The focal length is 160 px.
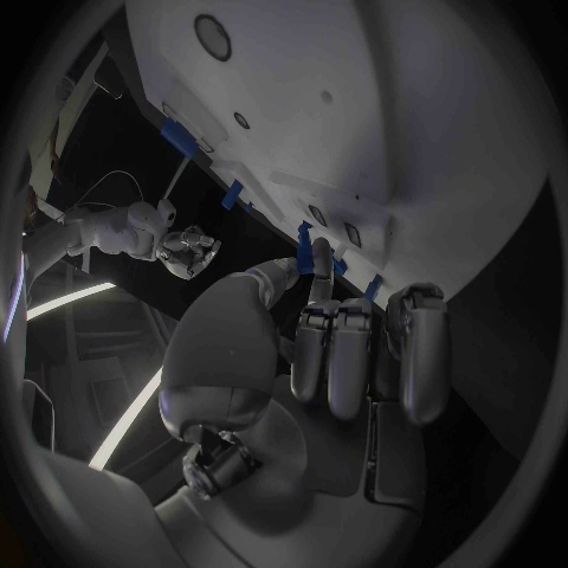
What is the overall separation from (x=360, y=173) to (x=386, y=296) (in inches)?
6.29

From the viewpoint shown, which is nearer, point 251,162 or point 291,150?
point 291,150

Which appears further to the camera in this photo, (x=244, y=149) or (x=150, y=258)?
(x=150, y=258)

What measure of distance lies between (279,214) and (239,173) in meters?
0.083

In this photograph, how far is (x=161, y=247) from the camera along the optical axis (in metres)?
0.327

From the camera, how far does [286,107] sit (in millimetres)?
51

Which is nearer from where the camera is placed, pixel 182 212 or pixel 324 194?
pixel 324 194

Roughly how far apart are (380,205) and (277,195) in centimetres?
14.2

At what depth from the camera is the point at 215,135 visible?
12.2 centimetres

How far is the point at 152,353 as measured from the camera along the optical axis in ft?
4.842

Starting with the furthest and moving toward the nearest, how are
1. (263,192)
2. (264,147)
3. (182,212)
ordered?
1. (182,212)
2. (263,192)
3. (264,147)

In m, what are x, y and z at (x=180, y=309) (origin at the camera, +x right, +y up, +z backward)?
(-0.783, -0.148, -1.040)

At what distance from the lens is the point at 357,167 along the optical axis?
5.5 centimetres

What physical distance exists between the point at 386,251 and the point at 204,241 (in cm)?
38.5

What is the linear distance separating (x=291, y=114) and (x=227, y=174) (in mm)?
197

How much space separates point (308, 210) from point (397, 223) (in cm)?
7.9

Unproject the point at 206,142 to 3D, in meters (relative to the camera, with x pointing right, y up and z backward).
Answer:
(-0.076, 0.109, -0.120)

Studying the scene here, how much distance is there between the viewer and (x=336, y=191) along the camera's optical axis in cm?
9.6

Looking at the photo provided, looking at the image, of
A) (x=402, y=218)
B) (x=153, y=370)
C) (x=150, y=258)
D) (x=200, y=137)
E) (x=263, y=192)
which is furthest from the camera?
(x=153, y=370)

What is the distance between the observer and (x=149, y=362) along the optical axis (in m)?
1.416

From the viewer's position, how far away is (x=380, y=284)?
155mm

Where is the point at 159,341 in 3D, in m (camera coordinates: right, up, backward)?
(-1.565, -0.562, -1.577)

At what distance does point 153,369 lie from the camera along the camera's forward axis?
4.682ft
